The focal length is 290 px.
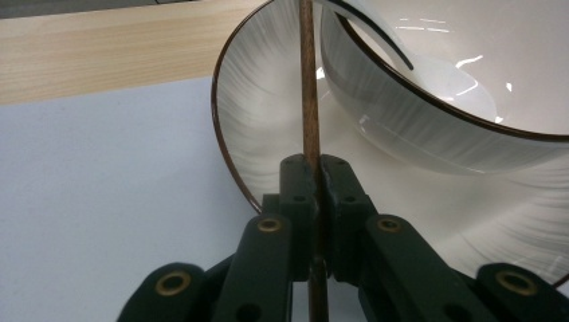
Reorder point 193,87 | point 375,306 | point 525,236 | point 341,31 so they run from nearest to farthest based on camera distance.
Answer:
point 375,306, point 341,31, point 525,236, point 193,87

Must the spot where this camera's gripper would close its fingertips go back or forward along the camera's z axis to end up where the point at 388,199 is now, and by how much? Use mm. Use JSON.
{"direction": "forward", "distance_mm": 24}

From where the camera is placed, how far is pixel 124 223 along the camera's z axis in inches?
5.06

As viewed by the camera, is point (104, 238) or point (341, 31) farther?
point (104, 238)

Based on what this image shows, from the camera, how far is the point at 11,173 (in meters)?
0.133

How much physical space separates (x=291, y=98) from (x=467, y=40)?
0.091m

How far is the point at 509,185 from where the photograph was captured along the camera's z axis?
141mm

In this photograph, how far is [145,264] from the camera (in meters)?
0.122

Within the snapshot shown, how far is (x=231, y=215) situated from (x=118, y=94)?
93 millimetres

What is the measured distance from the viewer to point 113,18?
0.216m

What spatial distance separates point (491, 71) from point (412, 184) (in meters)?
0.066

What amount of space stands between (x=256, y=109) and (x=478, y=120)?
9.5cm

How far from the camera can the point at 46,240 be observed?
0.401 feet

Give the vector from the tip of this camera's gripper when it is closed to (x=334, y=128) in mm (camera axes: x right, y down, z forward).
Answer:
(16, -25, 38)

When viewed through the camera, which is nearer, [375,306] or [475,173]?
[375,306]

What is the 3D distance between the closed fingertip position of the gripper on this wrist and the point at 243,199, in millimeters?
40

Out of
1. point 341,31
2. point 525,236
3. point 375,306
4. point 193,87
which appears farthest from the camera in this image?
point 193,87

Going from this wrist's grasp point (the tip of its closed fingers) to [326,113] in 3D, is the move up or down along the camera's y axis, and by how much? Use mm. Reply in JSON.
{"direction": "up", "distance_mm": 33}

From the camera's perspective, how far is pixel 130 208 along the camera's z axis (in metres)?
0.132

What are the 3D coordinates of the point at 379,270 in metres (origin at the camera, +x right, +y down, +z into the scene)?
(0.020, 0.024, 0.063)

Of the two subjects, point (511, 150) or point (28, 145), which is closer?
point (511, 150)

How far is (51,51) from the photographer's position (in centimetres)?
19.6

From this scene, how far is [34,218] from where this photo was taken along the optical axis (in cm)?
12.6

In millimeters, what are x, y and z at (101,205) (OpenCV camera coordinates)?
(-83, 20, 131)

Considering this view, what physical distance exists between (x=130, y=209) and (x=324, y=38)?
0.111 metres

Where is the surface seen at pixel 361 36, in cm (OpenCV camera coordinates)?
(2.6, -4.3, 9.9)

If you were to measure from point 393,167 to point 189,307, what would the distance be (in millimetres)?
121
